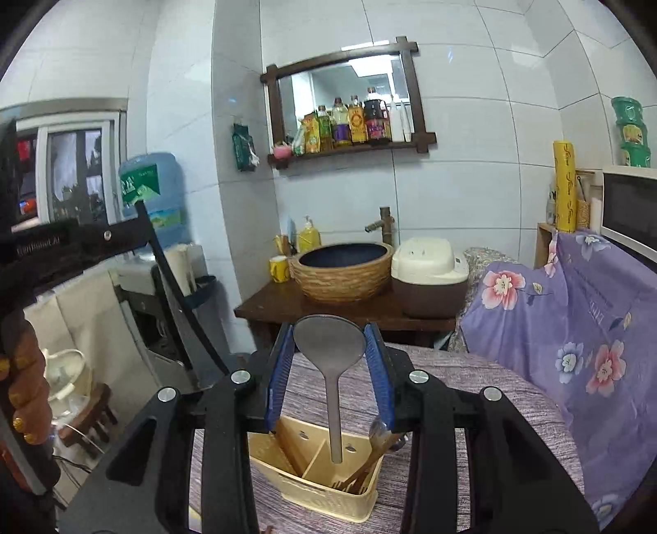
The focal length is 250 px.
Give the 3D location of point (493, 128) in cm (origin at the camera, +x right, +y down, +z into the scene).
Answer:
(71.2, -59.3, 80.8)

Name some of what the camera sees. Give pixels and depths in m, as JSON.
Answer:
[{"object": "table", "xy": [472, 378], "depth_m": 0.422}, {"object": "grey spoon", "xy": [331, 357], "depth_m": 0.114}]

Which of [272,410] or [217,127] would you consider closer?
[272,410]

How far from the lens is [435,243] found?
0.76 m

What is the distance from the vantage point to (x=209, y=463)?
0.138 ft

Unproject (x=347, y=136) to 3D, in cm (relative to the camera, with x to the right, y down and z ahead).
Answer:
(7.3, -53.2, 95.4)

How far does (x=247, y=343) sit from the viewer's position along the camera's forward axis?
3.474 ft

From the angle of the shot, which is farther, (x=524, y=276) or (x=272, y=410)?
(x=524, y=276)

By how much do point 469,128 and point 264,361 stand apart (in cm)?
116.5

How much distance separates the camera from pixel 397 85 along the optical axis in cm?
88.8

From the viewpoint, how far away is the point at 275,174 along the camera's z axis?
119.6 centimetres

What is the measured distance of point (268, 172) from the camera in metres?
1.16

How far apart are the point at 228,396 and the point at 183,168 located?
3.577 feet

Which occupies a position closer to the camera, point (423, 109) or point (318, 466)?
point (318, 466)

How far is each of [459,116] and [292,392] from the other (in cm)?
116.9

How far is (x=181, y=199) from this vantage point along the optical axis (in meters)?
0.90

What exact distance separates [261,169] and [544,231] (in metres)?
1.35

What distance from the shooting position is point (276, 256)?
4.029 ft
